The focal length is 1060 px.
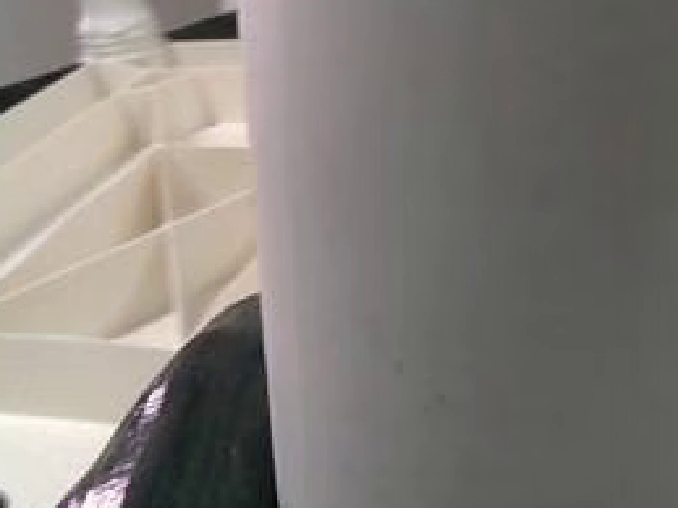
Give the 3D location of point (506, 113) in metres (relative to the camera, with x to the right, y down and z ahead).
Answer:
(0.008, -0.007, 0.051)

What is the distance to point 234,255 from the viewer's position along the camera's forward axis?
446 millimetres

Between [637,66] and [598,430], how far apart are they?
0.058 feet

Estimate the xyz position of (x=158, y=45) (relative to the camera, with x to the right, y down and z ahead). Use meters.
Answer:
(-0.113, -0.132, 0.682)

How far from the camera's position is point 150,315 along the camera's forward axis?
1.443 ft

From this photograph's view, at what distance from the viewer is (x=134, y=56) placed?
0.68 m

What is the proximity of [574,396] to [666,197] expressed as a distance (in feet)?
0.04

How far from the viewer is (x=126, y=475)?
6.4 cm

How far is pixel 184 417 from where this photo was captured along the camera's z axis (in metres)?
0.07

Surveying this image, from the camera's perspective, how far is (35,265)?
1.470 ft

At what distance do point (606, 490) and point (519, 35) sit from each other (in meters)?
0.02

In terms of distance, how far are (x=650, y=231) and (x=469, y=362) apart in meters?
0.01

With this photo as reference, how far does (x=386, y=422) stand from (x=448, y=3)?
21 millimetres

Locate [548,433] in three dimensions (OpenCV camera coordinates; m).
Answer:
(0.010, 0.009, 0.051)

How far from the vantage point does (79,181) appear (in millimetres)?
549

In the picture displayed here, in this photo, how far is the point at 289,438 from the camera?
6.1 cm

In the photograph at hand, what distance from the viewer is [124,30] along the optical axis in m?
0.68
